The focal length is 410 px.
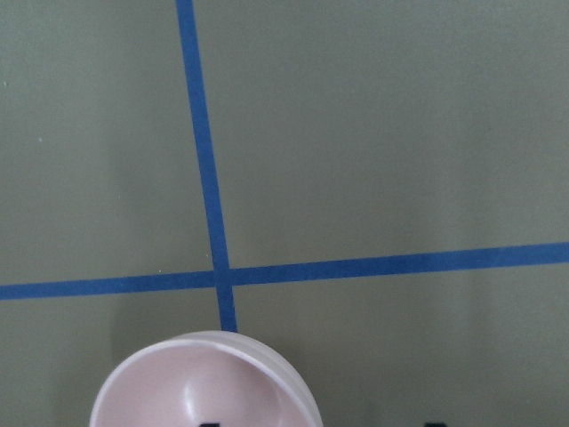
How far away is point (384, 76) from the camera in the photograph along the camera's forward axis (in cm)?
21.0

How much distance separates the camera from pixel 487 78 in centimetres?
20.0

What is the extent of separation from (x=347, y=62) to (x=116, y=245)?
6.72 inches

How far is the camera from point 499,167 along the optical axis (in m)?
0.20

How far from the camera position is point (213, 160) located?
233 mm

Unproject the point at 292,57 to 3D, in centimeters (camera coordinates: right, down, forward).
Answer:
(0.5, -8.3, 22.0)

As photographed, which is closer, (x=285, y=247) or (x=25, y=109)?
(x=285, y=247)

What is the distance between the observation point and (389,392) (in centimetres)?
22.0

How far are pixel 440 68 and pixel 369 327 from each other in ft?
0.45

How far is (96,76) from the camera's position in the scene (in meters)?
0.25

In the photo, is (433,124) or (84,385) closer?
(433,124)

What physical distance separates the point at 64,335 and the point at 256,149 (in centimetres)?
17.2

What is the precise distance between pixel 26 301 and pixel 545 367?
30.5cm

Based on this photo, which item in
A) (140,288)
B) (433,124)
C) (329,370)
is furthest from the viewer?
(140,288)

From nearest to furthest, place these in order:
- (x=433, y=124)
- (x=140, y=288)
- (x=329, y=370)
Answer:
(x=433, y=124)
(x=329, y=370)
(x=140, y=288)

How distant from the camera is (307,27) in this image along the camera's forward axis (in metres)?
0.22

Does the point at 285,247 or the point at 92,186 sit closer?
the point at 285,247

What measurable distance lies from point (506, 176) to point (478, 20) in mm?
77

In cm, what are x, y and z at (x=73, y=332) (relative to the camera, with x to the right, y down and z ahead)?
(-13.3, 7.6, 26.1)

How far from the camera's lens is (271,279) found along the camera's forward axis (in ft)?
0.76

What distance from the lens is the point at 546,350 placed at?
0.20m

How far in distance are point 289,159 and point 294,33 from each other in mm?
67

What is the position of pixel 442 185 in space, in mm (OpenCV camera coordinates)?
(80, -14, 208)
